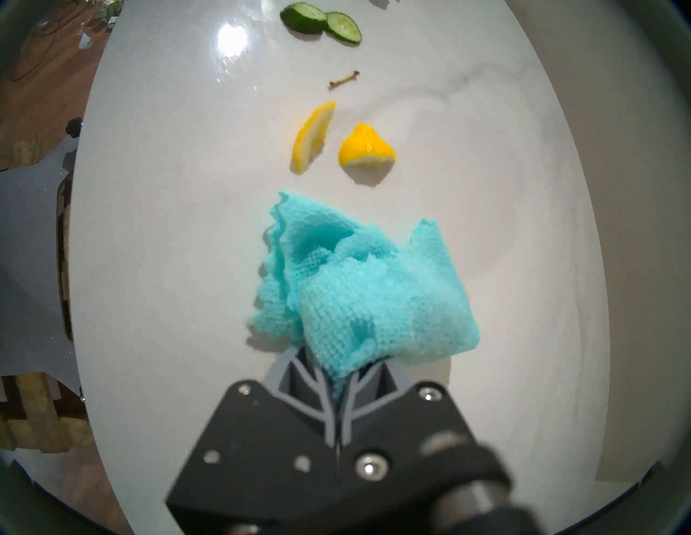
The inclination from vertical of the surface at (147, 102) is 90 degrees.
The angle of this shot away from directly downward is 33 degrees.
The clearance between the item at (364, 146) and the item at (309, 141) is 0.4 inches.
